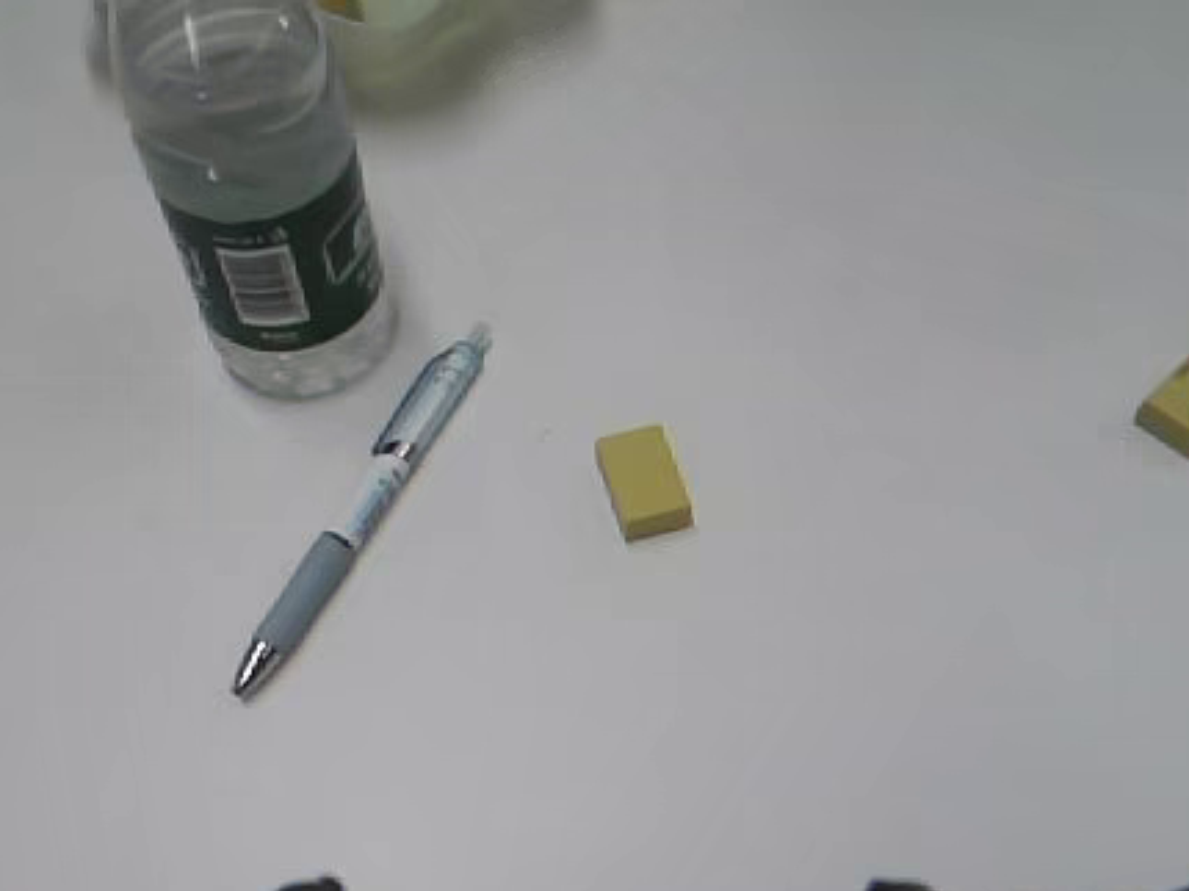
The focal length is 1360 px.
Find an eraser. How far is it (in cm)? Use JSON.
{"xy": [637, 463], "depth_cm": 40.8}
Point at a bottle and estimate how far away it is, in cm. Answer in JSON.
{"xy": [225, 84], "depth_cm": 35.1}
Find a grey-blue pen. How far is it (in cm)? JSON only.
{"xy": [452, 372], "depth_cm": 43.7}
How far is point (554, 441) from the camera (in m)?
0.43
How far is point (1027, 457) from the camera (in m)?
0.42
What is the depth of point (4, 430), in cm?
43.6
